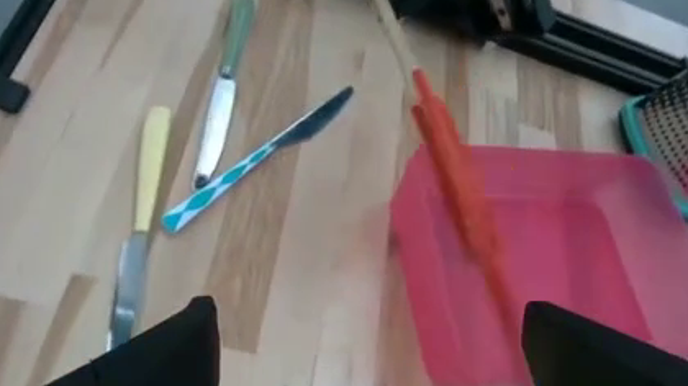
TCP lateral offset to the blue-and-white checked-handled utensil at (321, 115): 2.1 centimetres left
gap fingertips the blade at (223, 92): 39.8 centimetres
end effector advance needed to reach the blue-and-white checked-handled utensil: 40.0 centimetres
